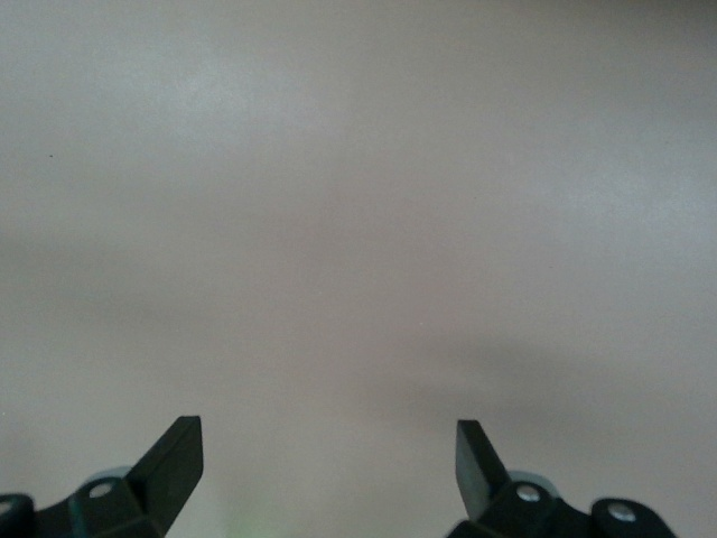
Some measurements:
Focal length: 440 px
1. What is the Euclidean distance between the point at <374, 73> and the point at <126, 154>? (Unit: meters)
0.318 m
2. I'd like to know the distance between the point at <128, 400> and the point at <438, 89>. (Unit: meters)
0.567 m
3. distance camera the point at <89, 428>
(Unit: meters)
0.588 m
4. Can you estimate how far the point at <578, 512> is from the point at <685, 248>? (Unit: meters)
0.559 m
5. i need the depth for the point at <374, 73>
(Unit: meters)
0.509 m
